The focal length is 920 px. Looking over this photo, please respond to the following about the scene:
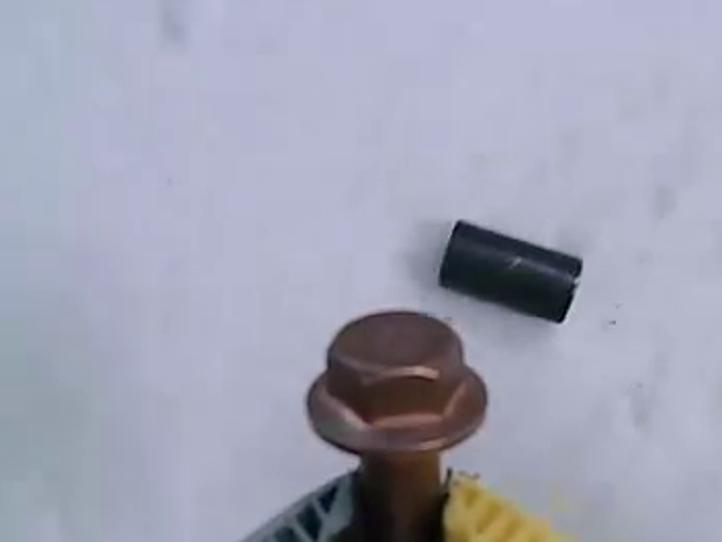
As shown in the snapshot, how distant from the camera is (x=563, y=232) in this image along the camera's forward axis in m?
0.251

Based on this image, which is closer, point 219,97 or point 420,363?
point 420,363

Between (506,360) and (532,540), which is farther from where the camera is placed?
(506,360)

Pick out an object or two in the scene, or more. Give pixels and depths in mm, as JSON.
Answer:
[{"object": "shiny copper metal bolt", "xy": [393, 393], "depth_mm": 108}]

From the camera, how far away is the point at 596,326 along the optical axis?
24.5 centimetres

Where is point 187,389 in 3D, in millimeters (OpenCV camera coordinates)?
(-48, 33, 258)

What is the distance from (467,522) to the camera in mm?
116

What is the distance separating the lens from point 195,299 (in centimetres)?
26.1

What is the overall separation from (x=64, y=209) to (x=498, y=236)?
0.122m

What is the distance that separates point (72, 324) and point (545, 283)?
0.430ft

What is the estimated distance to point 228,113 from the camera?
0.268m

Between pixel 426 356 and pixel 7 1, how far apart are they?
0.221m

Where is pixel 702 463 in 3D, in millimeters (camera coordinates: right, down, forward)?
(90, 51, 235)

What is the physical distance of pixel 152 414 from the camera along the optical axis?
0.259 m

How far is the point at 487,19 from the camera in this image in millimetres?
263

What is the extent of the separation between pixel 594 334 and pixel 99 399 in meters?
0.137

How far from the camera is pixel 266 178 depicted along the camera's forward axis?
0.264 meters
